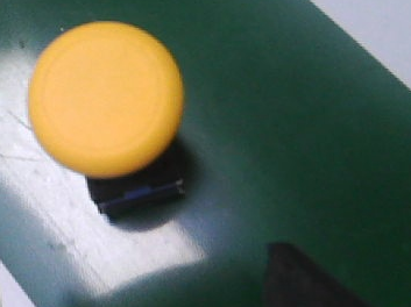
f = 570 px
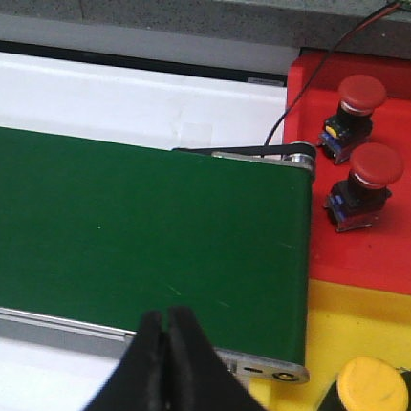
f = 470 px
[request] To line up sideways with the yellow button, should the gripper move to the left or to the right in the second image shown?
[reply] right
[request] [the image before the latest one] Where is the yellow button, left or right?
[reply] left
